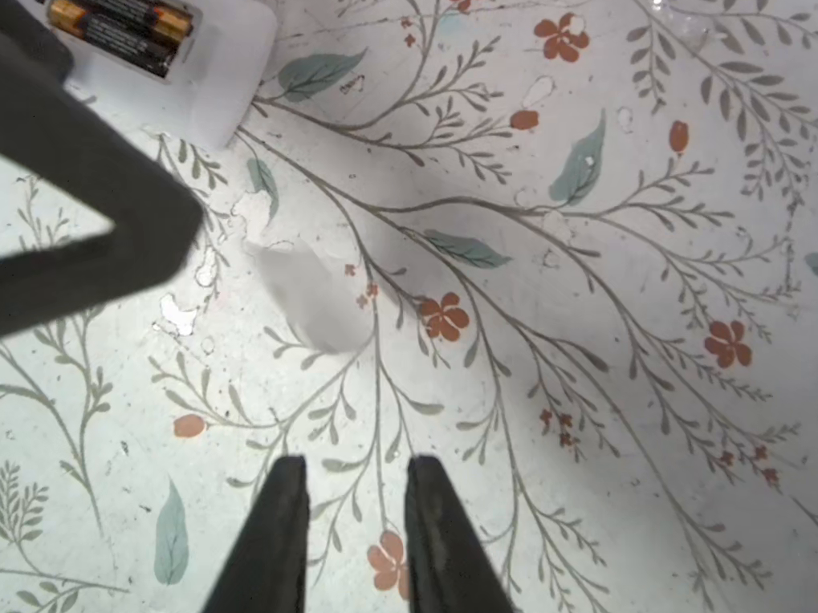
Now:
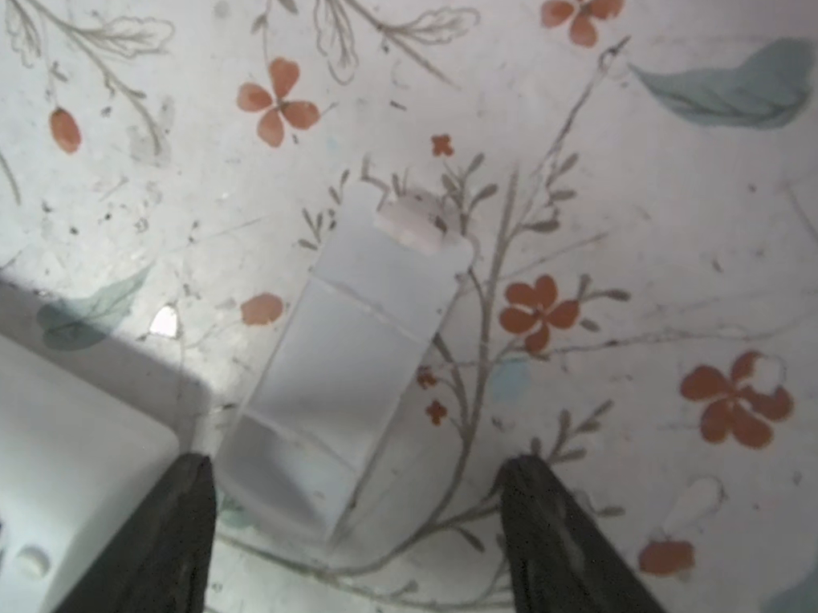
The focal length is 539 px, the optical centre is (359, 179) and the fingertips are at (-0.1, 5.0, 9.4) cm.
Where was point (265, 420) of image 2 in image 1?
[317, 42]
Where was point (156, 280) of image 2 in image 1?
out of view
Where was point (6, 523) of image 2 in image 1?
[199, 20]
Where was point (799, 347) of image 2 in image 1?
[592, 12]
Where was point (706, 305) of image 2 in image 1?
out of view
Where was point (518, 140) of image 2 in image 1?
out of view
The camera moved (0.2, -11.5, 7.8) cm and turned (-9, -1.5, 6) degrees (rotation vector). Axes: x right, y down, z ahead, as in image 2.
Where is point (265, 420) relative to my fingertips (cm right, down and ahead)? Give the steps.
Same point in image 1: (317, 42)
Lens distortion: small
Corrected for the turn = (317, 42) rotated by (9, 1.5, -6) degrees = (310, -47)
Shift in y = -47 − 420 = -467 px
Pixels from centre = -47 − 179 = -226 px
Depth = (focal length × move down − pixels from centre × move ahead) / shift = (539 × (-11.5) − (-226) × 7.8) / (-467) = (-6198.5 − (-1762.8)) / (-467) = -4435.7 / (-467) = 9.5 cm
Right of the camera ≈ -1.7 cm
Down from the camera ≈ 4.0 cm
Offset = (right, down, depth) − fingertips = (-1.7, 4.0, 9.5) − (-0.1, 5.0, 9.4) = (-1.6, -1.0, 0.1) cm
Is that point where the fingertips would close? maybe
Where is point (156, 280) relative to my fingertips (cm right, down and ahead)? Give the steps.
Same point in image 1: out of view, so can't triangulate
Depth ≈ 10.3 cm
Right of the camera = (x − centre x) × depth / focal length = (156 − 359) × 10.3 / 539 = -3.9 cm
Down from the camera = (y − centre y) × depth / focal length = (280 − 179) × 10.3 / 539 = 1.9 cm
Offset = (right, down, depth) − fingertips = (-3.9, 1.9, 10.3) − (-0.1, 5.0, 9.4) = (-3.8, -3.1, 0.9) cm
Is that point where the fingertips would close? no
